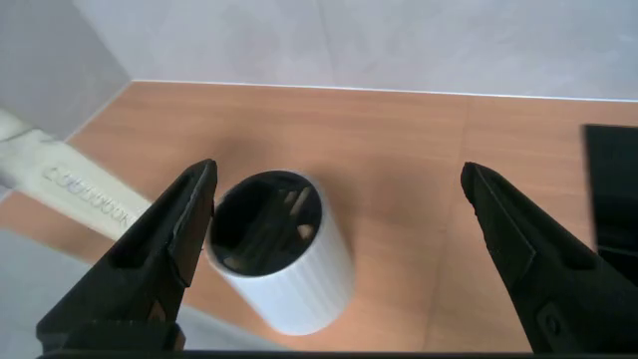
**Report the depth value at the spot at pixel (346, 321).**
It's roughly 454mm from the lens.

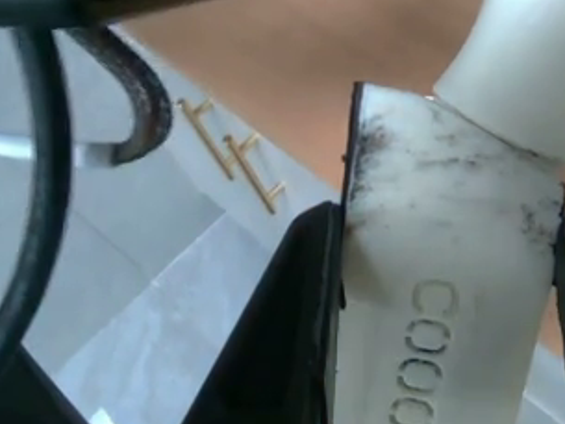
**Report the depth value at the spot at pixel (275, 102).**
It's roughly 564mm from the lens.

